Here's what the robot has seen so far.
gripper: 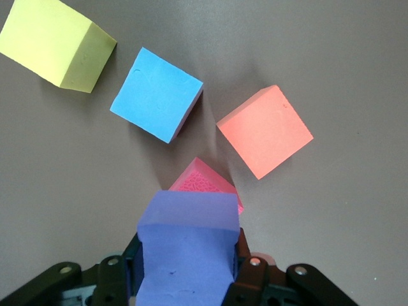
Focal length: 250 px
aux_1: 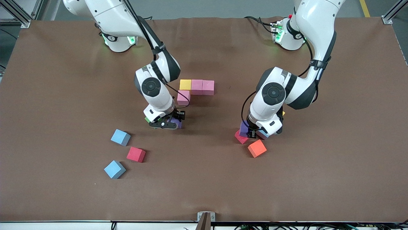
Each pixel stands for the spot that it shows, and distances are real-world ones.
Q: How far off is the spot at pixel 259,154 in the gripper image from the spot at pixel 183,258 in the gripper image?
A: 11.9 centimetres.
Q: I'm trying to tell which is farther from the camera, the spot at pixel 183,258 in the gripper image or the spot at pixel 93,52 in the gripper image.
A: The spot at pixel 93,52 in the gripper image.
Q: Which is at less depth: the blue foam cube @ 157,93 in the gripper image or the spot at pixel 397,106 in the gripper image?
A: The blue foam cube @ 157,93 in the gripper image.
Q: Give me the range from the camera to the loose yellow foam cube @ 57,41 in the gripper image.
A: 20.2 centimetres.
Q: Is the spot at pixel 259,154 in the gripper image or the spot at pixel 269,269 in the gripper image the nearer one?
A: The spot at pixel 269,269 in the gripper image.
